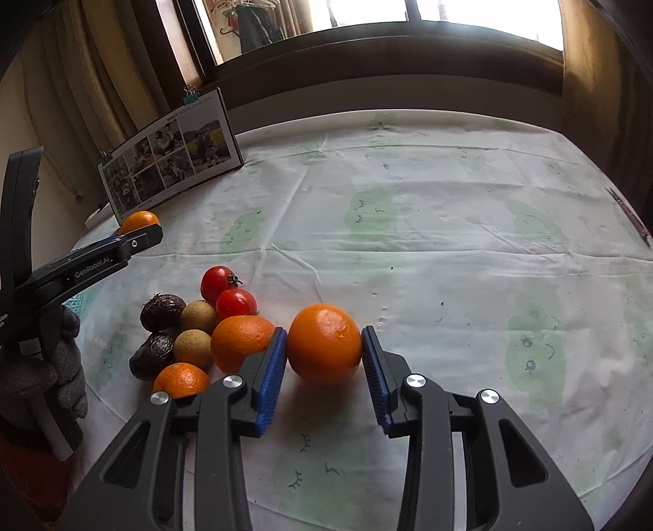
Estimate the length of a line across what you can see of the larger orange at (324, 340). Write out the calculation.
Real size ≈ 3.8 cm
Opposite edges: (320, 384), (329, 304)
Size in the image = √((329 − 320)² + (384 − 304)²) = 81 px
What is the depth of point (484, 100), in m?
0.453
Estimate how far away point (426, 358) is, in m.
0.122
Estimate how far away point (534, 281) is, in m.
0.129
